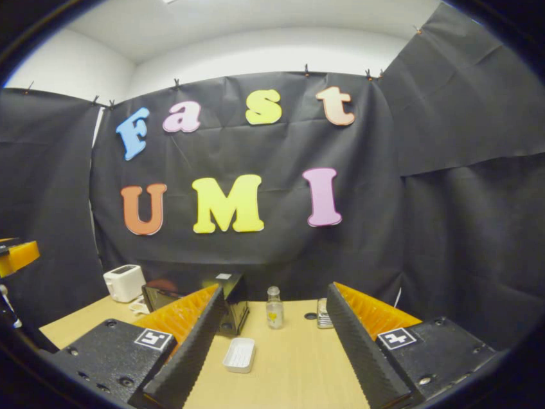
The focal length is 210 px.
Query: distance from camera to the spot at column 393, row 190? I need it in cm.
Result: Roughly 93.2 centimeters from the viewpoint.
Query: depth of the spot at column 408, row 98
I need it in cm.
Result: 75.6 centimeters.
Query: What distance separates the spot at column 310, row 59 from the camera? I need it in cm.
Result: It's roughly 106.8 centimeters from the lens.
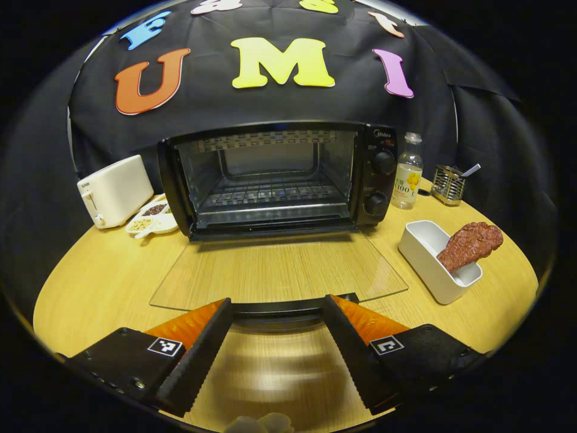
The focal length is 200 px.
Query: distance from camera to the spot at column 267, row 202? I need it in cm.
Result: Roughly 32.4 centimeters from the viewpoint.
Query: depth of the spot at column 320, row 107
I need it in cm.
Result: 52.0 centimeters.
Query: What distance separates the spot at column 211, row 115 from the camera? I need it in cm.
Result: It's roughly 47.8 centimeters from the lens.
